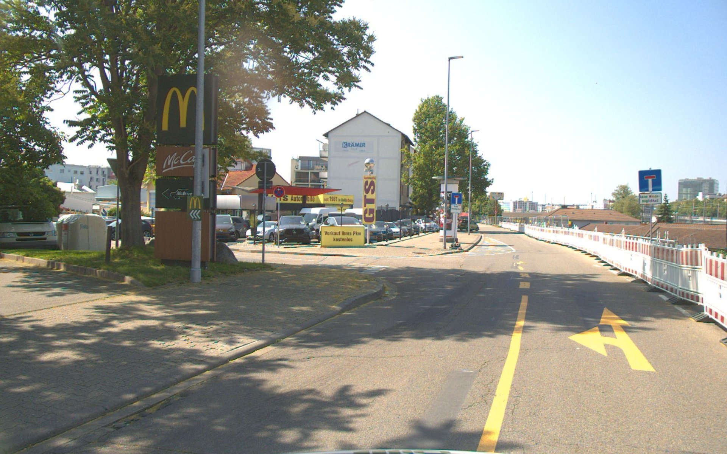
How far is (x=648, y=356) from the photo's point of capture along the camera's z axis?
7.29m

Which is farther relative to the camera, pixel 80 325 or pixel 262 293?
pixel 262 293

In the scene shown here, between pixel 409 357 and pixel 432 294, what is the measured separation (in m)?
6.38

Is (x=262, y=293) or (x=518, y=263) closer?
(x=262, y=293)

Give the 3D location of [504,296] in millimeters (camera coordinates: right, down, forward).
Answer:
(2876, 1480, 13034)

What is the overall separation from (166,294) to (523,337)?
21.0 ft

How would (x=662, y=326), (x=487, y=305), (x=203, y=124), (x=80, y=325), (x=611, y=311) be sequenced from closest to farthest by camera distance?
(x=80, y=325)
(x=662, y=326)
(x=611, y=311)
(x=487, y=305)
(x=203, y=124)

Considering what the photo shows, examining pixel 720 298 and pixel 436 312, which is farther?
pixel 436 312

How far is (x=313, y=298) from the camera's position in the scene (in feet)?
38.2

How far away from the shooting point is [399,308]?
38.0ft

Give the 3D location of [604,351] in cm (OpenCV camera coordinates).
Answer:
(286, 149, 746)

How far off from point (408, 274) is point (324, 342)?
389 inches

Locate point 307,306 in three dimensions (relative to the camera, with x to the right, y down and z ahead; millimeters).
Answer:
(-1082, 1394, 10725)

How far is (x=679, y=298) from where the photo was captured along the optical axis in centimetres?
1202

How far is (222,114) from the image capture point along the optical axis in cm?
1755

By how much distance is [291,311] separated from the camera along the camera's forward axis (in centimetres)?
1028

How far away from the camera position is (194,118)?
561 inches

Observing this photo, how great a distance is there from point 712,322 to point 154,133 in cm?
1255

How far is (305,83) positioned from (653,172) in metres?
10.2

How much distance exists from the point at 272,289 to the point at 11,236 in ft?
41.0

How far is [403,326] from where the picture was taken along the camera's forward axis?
942 centimetres

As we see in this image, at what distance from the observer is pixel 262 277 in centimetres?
1448

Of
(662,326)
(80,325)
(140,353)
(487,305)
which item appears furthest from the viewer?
(487,305)
